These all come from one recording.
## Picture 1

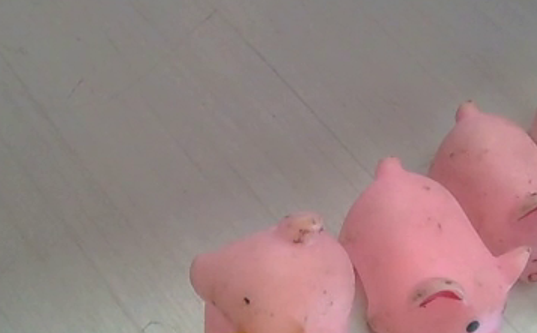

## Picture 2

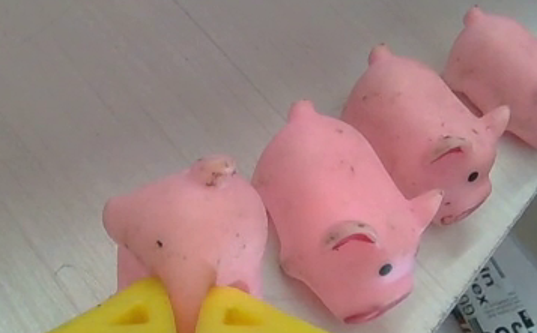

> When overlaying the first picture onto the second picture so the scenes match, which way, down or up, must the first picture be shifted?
up
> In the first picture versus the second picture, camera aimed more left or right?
left
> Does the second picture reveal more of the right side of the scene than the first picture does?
yes
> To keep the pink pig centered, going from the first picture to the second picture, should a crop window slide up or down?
up
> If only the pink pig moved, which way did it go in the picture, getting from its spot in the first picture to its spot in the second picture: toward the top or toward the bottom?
toward the top
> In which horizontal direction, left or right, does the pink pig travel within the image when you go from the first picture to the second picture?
left
